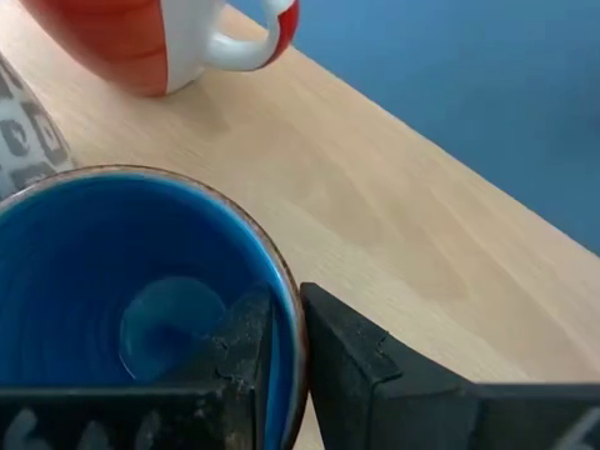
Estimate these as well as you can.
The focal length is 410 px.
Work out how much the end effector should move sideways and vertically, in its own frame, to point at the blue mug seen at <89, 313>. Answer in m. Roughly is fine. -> 0.07 m to the left and 0.02 m down.
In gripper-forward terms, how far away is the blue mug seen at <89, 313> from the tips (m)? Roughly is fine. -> 0.03 m.
